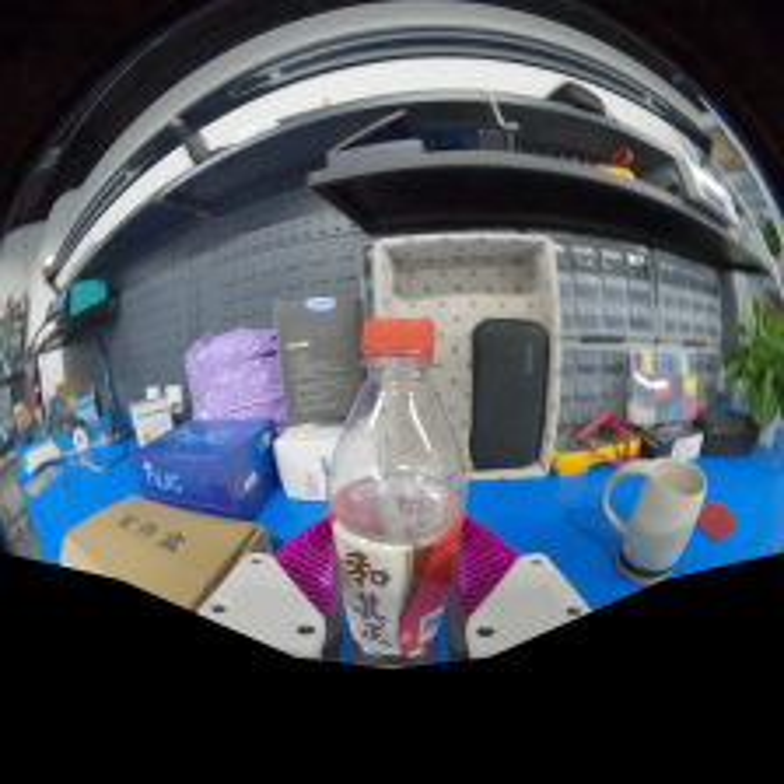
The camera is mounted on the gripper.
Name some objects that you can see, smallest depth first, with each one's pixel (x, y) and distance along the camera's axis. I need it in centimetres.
- red round lid: [404, 337], 10.0 cm
- blue box: [208, 467], 30.0 cm
- black rectangular case: [509, 358], 38.0 cm
- white box: [306, 449], 39.0 cm
- beige fabric storage bin: [453, 281], 44.0 cm
- dark gray box: [316, 337], 44.7 cm
- purple plastic bag: [232, 376], 47.1 cm
- white box: [152, 418], 62.1 cm

